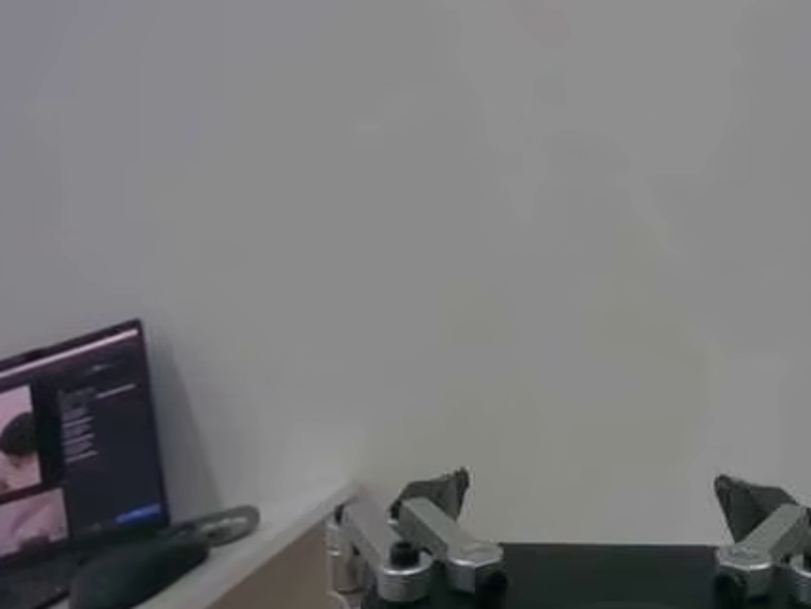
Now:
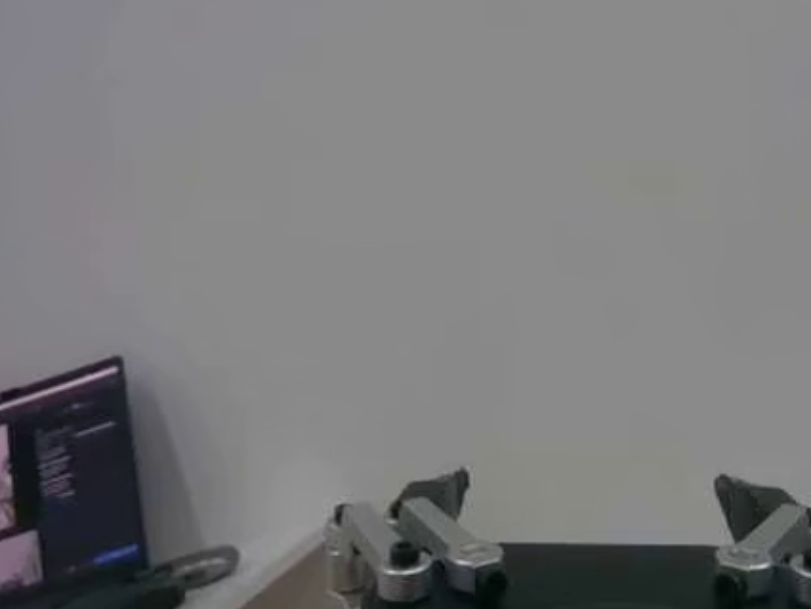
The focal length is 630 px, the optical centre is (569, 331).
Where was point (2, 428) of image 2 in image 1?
[25, 388]
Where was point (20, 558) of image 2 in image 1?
[45, 515]
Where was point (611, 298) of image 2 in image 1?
[629, 267]
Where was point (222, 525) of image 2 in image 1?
[240, 487]
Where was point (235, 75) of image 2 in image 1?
[252, 36]
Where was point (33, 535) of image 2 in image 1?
[58, 493]
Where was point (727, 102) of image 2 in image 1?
[751, 68]
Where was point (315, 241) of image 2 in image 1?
[332, 206]
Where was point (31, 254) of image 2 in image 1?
[50, 217]
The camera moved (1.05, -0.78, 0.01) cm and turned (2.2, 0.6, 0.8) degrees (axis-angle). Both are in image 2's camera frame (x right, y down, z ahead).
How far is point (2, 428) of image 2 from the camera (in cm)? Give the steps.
In image 1: (25, 388)
Lens distortion: too large to triangulate
Estimated depth ≈ 74.3 cm
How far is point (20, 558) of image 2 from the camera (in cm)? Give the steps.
In image 1: (45, 515)
Lens distortion: too large to triangulate
Estimated depth ≈ 71.3 cm
